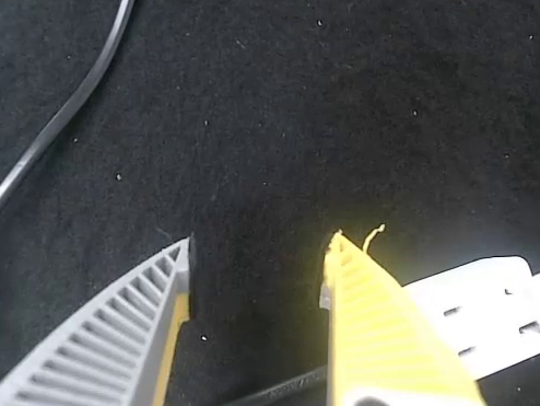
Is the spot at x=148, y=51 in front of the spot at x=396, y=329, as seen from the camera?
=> no
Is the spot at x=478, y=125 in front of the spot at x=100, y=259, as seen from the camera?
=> no
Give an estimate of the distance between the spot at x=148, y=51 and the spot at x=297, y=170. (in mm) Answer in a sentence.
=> Between the spot at x=148, y=51 and the spot at x=297, y=170, the distance is 66 millimeters.
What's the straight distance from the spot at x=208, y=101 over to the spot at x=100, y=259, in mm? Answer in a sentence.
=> The real-world distance between the spot at x=208, y=101 and the spot at x=100, y=259 is approximately 64 millimeters.
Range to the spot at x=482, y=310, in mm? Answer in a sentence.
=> The spot at x=482, y=310 lies at roughly 154 millimeters from the camera.
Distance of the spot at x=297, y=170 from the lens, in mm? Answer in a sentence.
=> The photo places the spot at x=297, y=170 at a depth of 171 millimeters.
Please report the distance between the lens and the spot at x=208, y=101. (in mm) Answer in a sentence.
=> Looking through the camera, the spot at x=208, y=101 is about 169 millimeters away.
